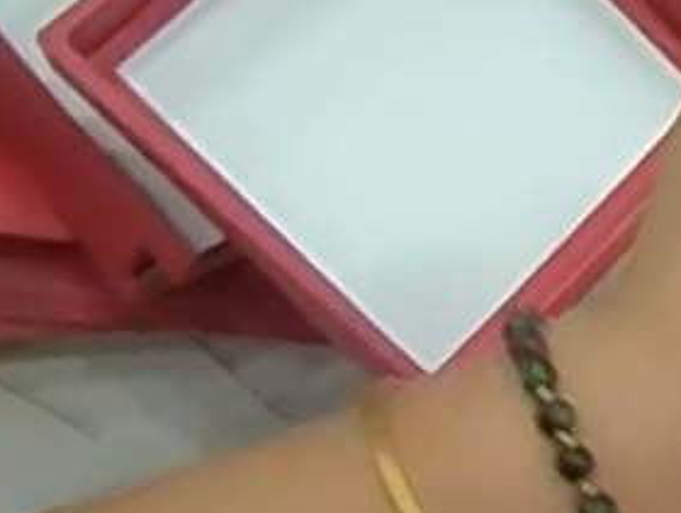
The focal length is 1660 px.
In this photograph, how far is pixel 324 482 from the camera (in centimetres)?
37.6

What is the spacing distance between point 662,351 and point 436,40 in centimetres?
62.6

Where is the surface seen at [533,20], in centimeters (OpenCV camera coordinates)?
(11.2, -13.7, 95.8)

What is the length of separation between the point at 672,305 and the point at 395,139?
2.022 feet

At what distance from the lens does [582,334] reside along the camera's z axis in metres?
0.353

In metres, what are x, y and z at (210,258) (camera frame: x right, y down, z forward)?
(-0.069, 0.001, 0.905)

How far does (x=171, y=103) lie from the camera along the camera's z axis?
90.5cm

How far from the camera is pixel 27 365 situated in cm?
107.7

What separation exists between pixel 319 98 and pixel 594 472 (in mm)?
618

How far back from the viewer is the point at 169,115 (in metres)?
0.906

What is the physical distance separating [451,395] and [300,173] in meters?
0.592

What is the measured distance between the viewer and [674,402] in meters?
0.337

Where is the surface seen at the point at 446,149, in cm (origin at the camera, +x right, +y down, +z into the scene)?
(6.1, -6.2, 96.1)

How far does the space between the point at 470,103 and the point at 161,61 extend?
182 mm

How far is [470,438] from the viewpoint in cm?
35.2

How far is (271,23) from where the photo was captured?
0.917 metres

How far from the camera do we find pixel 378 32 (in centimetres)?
94.0
